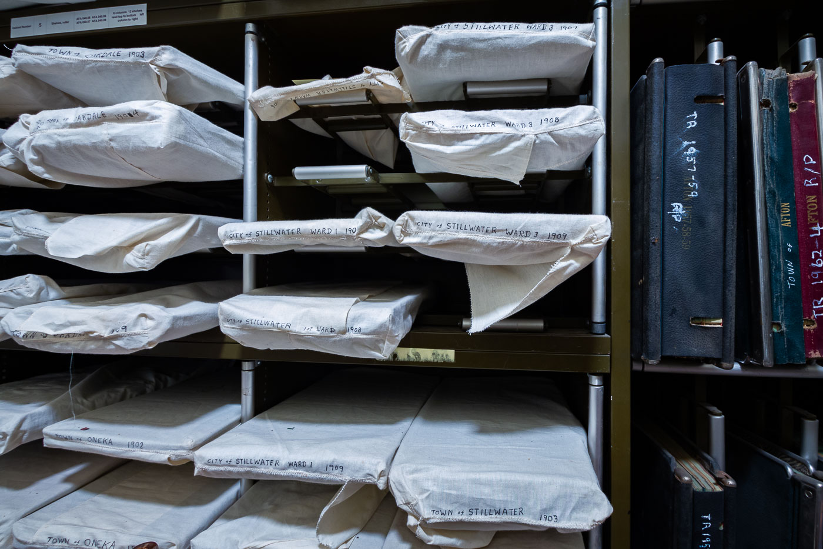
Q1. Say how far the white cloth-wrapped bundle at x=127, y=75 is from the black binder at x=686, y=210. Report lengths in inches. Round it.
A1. 37 inches

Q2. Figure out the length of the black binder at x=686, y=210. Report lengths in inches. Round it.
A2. 18 inches

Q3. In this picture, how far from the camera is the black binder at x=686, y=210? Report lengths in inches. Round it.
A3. 31 inches

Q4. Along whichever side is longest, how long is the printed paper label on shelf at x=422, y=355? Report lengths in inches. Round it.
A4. 4 inches

